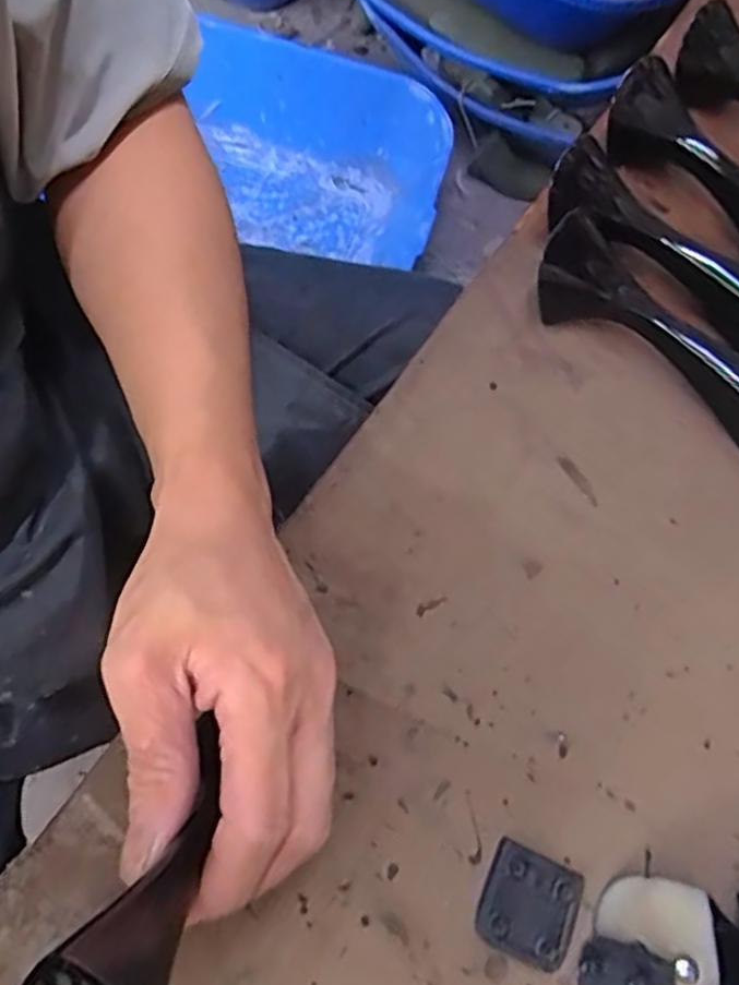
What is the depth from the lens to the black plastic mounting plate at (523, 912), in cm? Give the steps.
Opposite edges: (548, 857), (509, 956)
True size across the line of sight: about 3.7 cm
Apparent size = sqrt((548 - 509)^2 + (956 - 857)^2) = 106 px
Focal length: about 720 px
Depth = focal length * true size / apparent size = 720 * 3.7 / 106 = 25.1 cm
